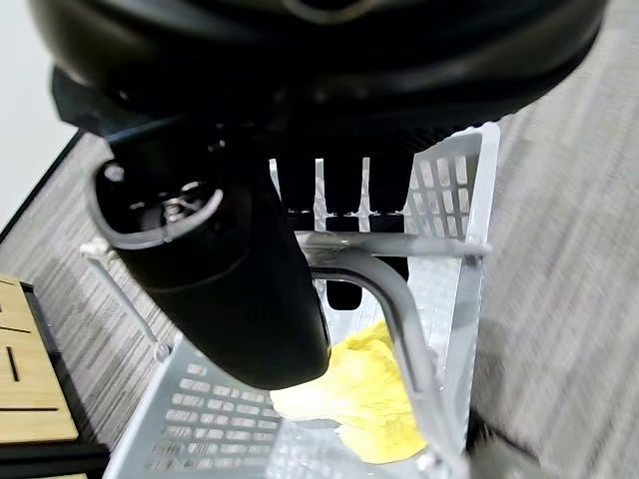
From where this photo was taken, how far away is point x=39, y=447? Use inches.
30.3
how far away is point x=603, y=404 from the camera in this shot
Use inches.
17.2
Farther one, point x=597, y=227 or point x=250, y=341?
point x=597, y=227
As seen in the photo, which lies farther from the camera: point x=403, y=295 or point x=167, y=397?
point x=167, y=397
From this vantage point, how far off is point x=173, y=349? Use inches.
10.5
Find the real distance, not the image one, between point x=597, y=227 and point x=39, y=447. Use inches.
53.9
